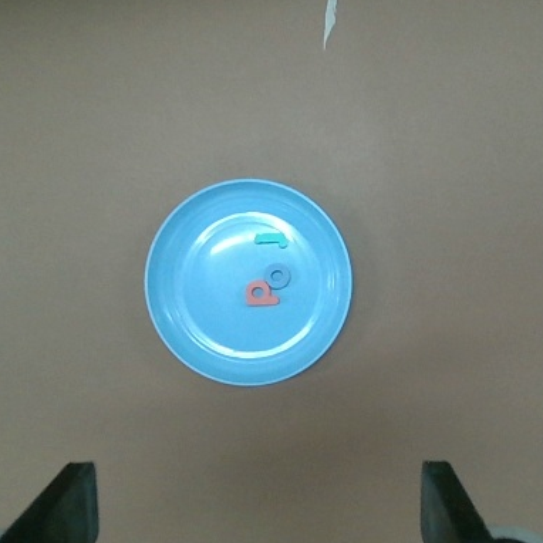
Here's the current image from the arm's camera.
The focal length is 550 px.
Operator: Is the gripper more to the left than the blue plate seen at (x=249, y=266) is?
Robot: no
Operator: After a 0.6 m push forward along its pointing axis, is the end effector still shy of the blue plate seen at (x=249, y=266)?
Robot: no
